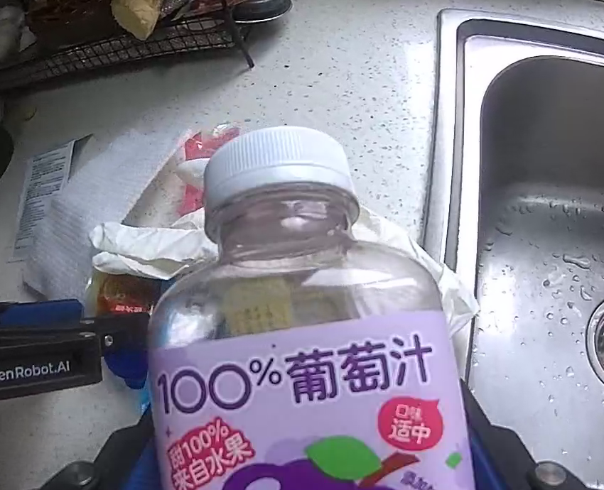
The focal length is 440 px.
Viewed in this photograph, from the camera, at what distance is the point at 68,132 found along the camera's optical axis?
36.1 cm

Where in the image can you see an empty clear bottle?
(305,429)

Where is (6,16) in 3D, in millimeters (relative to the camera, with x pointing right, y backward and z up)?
(-351, -370, 278)

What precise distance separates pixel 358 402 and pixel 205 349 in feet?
0.10

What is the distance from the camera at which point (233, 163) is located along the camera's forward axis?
9.2cm

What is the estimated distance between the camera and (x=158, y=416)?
7.9cm

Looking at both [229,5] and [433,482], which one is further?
[229,5]

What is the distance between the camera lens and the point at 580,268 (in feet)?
1.26

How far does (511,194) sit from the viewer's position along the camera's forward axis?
0.42 metres

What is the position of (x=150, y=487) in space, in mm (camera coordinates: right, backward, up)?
(-32, -76, -50)

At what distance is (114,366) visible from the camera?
0.703 ft

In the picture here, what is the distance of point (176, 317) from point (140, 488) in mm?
36

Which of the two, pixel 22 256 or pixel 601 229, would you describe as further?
pixel 601 229

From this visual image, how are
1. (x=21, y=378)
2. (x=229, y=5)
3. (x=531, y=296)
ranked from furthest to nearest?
(x=531, y=296) → (x=229, y=5) → (x=21, y=378)

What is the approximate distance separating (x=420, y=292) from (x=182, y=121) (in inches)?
11.22

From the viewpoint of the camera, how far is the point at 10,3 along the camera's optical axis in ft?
1.37

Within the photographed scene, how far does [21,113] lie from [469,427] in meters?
0.53

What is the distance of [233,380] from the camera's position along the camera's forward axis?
0.07 metres
